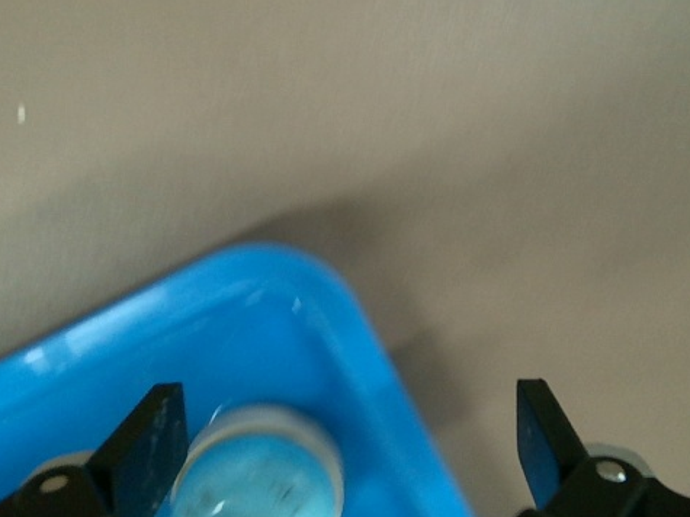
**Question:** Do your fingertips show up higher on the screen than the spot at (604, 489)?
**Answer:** yes

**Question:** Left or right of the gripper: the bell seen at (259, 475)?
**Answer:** left

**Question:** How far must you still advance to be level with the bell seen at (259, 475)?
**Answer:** 2.5 centimetres

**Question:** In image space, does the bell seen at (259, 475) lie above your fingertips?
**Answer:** no

